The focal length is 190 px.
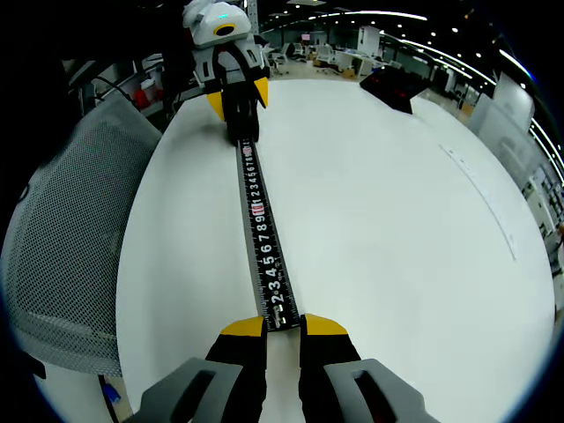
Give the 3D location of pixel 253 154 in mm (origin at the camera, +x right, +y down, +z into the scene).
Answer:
(-37, -84, 216)

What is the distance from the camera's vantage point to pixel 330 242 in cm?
15.9

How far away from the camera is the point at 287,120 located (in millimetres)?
281

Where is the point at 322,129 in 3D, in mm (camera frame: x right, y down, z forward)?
(62, -149, 264)

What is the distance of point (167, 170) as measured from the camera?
0.746 feet

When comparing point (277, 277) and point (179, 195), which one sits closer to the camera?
point (277, 277)

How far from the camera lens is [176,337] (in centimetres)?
11.3

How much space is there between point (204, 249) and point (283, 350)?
0.108 metres

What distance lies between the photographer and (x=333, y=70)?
3014 mm

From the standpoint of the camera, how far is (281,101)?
1.092 ft

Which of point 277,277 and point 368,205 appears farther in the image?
point 368,205

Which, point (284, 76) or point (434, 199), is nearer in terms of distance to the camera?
point (434, 199)

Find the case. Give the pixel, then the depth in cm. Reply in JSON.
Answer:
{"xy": [239, 114], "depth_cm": 21.9}

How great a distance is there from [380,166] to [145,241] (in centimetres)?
29.8

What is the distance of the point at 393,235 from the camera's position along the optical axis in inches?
6.34

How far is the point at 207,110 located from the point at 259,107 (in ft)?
0.446

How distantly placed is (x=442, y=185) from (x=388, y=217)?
14.6 centimetres

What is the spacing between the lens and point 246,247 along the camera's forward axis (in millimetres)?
158
